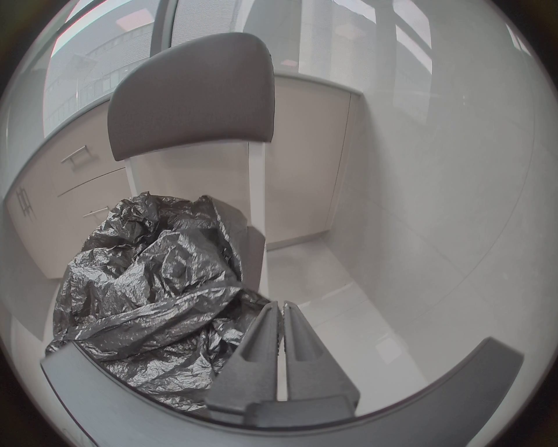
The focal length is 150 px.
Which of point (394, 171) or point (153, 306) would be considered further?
point (394, 171)

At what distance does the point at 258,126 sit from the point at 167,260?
0.725ft

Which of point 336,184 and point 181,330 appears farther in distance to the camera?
point 336,184

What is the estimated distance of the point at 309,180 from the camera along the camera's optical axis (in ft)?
1.93

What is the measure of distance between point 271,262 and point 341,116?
28.54 inches

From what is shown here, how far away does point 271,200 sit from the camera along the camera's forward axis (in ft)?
1.92

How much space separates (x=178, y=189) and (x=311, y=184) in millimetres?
499

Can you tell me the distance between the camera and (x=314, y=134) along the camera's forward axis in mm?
480

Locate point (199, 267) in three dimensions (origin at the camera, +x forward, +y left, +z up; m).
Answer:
(0.148, 0.085, -0.046)

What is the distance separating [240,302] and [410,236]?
52.3 centimetres

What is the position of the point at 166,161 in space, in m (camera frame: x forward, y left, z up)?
(0.373, 0.342, 0.194)

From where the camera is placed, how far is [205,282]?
0.458 feet

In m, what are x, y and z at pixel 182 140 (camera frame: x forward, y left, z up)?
(0.218, 0.171, 0.148)

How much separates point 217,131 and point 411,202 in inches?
20.90

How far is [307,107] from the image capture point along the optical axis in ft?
1.36

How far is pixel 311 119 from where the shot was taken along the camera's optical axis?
44.3 centimetres

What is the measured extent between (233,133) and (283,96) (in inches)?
12.19

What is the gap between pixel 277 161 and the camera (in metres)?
0.50

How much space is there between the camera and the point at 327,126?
475 mm

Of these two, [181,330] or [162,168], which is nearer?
[181,330]

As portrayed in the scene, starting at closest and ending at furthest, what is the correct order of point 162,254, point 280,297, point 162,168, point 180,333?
point 180,333, point 162,254, point 162,168, point 280,297

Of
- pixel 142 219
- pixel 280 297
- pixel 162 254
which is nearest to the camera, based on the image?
pixel 162 254

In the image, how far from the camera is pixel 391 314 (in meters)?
0.47
